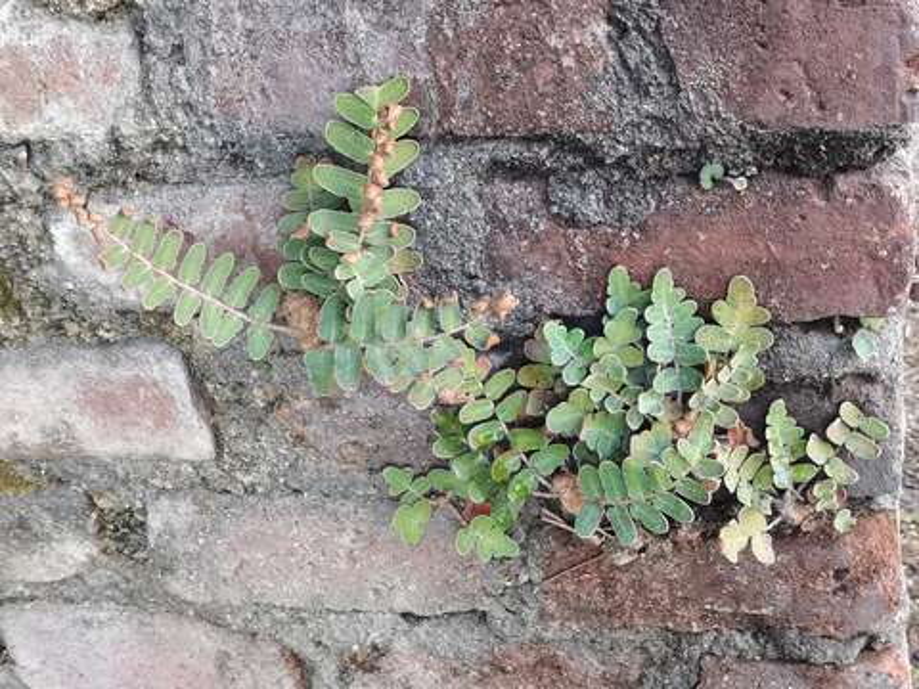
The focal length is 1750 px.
How wide is the fern frond located at (192,284), so I know how far to open the claw?
Answer:
4.1 centimeters
Longest side of the weathered brick located at (718,245) — how long?
Answer:
21.6 centimeters
I want to know how far the fern frond located at (192,284) is from the camera.
Answer:
91.4 centimeters
Find the real distance, not the image one, between the red brick located at (739,590) and the weathered brick located at (718,245).
Answer:
20.2 centimeters
If you measured straight from the fern stem located at (194,289) to the fern frond located at (192,284) with a ruler, what would you get?
Answer:
0.4 centimeters
The red brick located at (739,590), length end to end?
Answer:
20.0 centimeters
